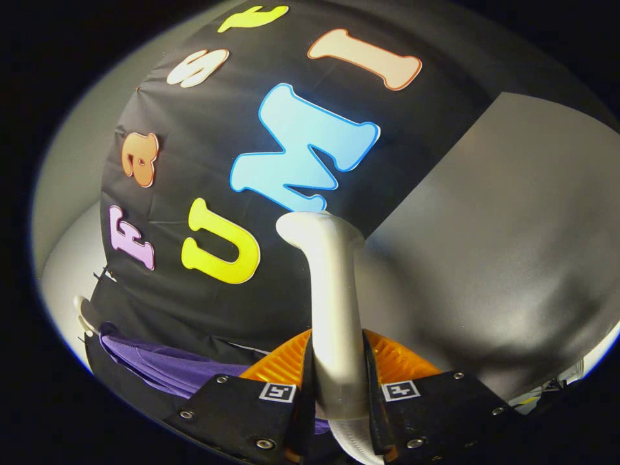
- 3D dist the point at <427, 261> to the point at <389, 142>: 380 millimetres
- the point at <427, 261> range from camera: 203 millimetres
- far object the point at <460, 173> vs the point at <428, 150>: The point at <428, 150>
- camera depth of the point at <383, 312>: 228 millimetres
